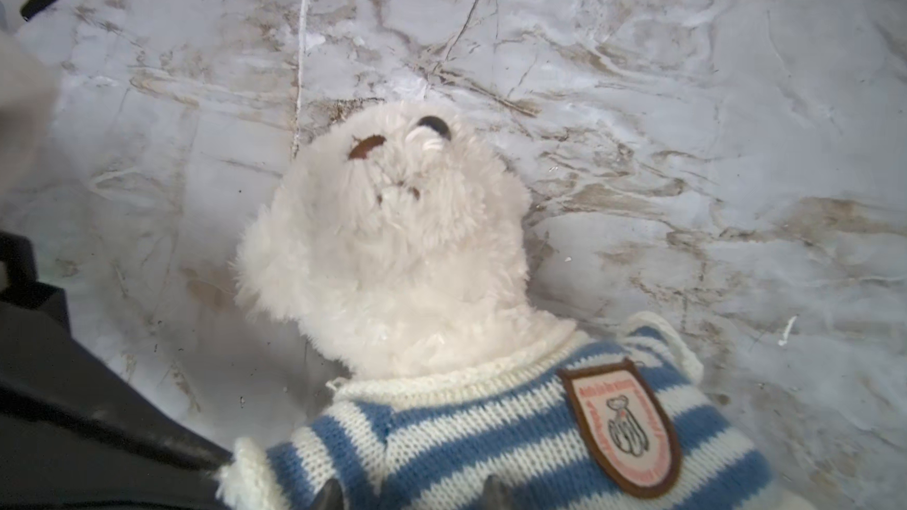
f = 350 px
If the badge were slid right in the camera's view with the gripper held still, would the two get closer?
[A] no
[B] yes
A
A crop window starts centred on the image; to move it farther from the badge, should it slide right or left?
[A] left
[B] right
A
